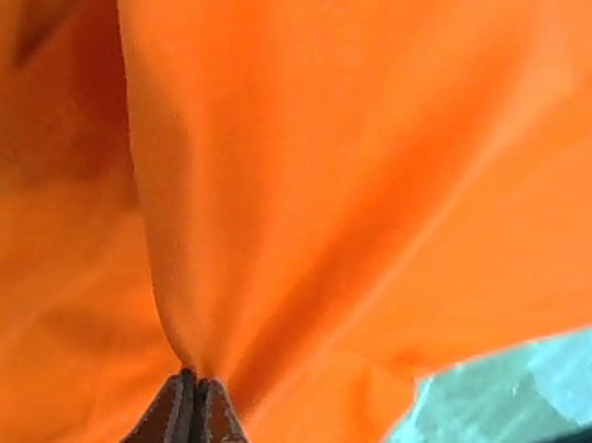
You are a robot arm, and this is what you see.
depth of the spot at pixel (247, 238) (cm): 17
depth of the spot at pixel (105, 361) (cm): 23
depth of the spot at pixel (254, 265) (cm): 17
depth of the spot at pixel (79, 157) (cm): 19
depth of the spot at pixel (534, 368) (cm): 45
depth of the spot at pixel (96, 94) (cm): 18
